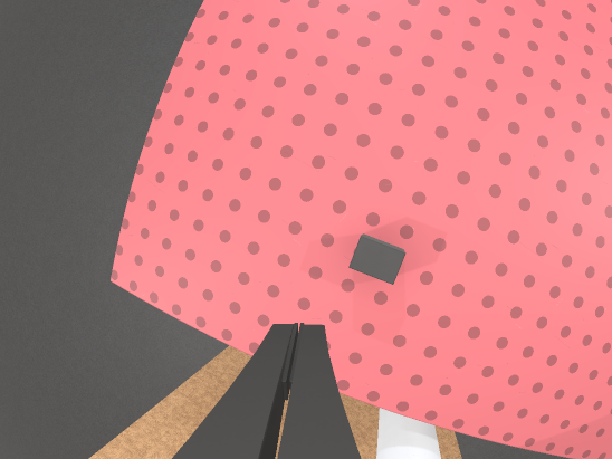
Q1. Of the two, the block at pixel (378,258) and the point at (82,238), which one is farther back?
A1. point at (82,238)

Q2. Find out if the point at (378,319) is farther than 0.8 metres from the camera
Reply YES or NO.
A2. NO.

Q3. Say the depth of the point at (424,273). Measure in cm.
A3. 32.6

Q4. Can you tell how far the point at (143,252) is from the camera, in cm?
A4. 39.5

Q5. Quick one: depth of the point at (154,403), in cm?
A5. 140.8

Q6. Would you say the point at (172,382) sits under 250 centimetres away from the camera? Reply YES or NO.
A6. YES.

